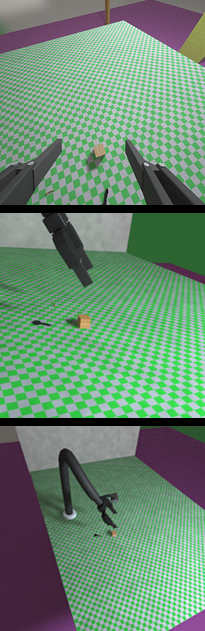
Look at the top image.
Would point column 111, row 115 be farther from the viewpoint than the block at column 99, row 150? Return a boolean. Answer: True
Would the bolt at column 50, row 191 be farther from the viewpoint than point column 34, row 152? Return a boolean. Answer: False
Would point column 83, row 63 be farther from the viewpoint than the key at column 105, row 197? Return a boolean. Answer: True
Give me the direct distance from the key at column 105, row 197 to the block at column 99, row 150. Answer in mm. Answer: 96 mm.
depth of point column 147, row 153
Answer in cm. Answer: 24.4 cm.
